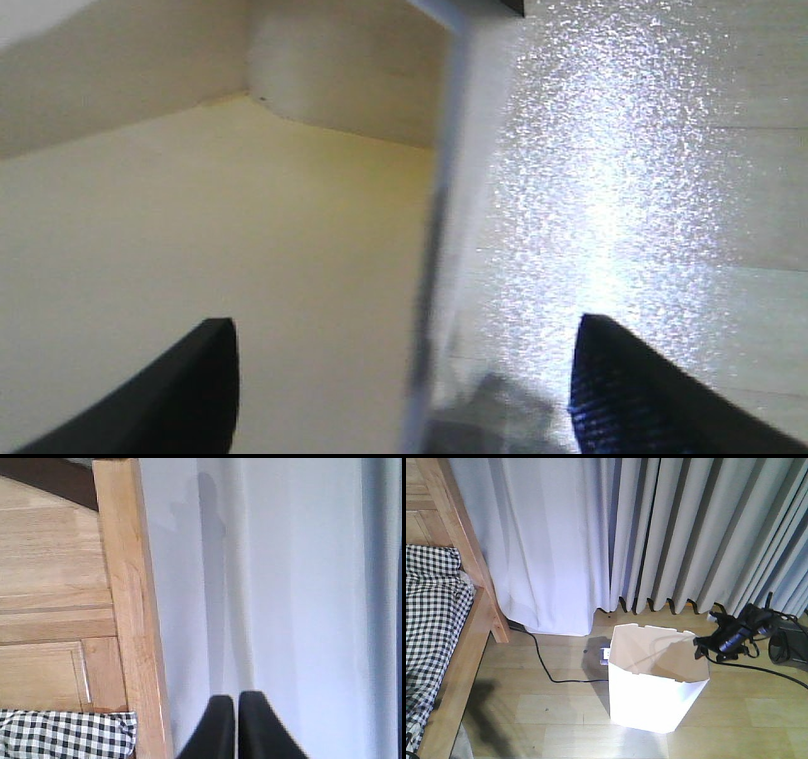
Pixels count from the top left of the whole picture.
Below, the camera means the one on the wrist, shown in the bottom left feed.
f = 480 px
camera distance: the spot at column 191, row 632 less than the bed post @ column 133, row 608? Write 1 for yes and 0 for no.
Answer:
0
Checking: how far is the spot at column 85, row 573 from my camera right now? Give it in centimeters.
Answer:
Approximately 76.6 cm.
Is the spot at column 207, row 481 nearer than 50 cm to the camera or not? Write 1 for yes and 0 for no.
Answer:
0
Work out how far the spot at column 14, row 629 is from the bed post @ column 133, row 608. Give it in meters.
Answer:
Approximately 0.194 m.
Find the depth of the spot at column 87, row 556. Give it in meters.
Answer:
Approximately 0.759 m.
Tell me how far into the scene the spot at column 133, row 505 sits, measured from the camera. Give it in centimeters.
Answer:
Approximately 71.3 cm.
